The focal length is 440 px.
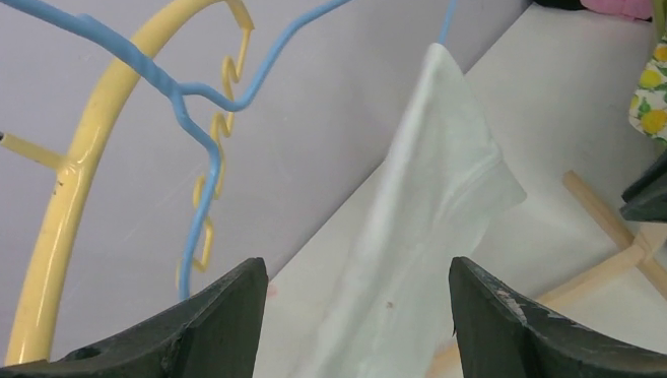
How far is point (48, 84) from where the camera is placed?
37.3 centimetres

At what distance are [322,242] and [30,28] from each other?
1.413ft

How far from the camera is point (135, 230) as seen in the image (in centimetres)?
48.7

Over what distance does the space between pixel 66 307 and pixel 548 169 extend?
0.613 meters

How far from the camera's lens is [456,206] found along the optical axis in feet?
1.006

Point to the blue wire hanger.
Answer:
(240, 104)

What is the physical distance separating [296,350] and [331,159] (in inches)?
10.58

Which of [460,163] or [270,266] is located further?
[270,266]

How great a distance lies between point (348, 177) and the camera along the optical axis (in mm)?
672

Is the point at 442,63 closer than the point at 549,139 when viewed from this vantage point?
Yes

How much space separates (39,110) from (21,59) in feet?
0.136

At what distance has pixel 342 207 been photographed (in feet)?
2.251

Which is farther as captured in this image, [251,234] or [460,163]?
[251,234]

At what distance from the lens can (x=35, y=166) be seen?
0.396 m

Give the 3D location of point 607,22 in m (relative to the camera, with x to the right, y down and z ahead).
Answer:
(0.439, -0.266, 0.680)

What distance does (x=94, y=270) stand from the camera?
0.477m

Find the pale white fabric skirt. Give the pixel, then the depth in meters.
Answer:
(414, 240), 0.285 meters

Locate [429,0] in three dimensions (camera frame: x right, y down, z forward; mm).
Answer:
(133, -258, 604)

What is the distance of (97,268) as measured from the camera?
18.82 inches
